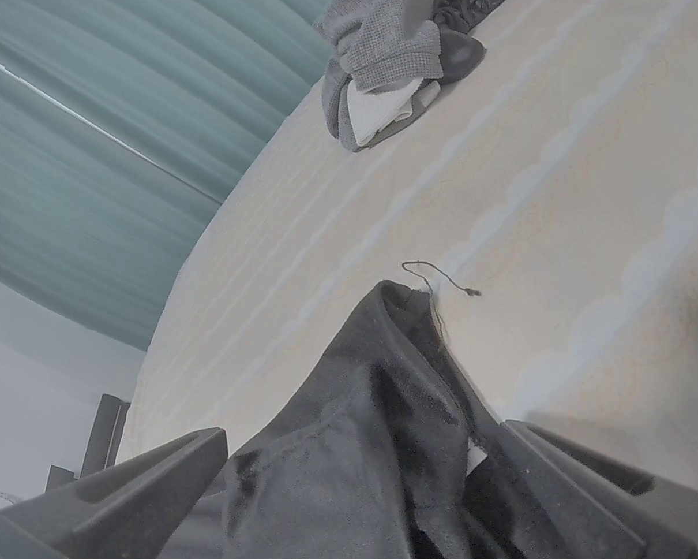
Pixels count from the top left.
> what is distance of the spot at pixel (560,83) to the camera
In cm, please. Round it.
14
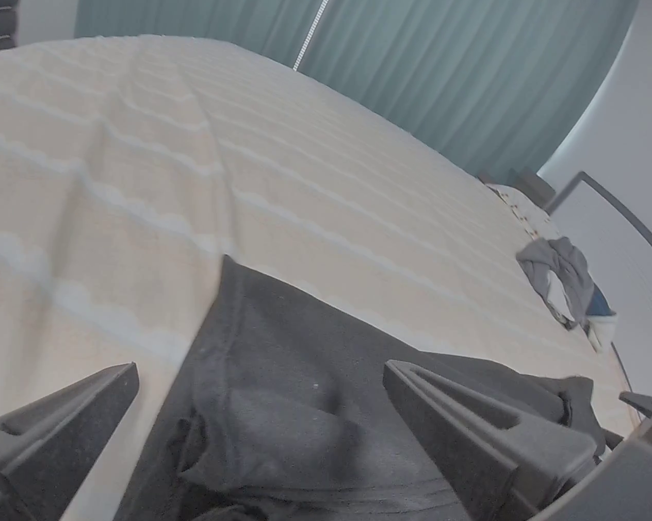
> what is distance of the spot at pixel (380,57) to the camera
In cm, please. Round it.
122
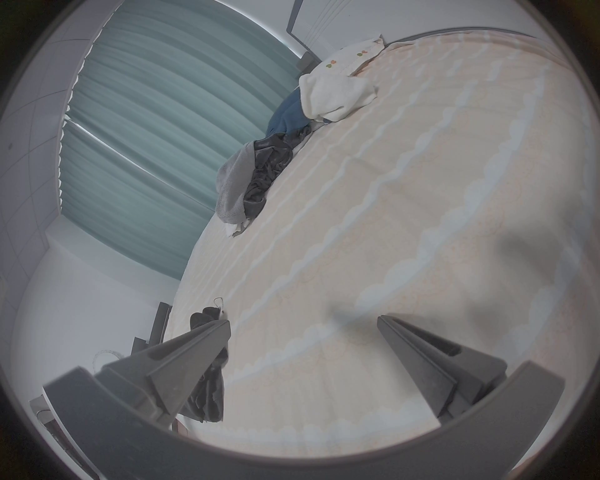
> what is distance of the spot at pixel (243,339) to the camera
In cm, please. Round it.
20
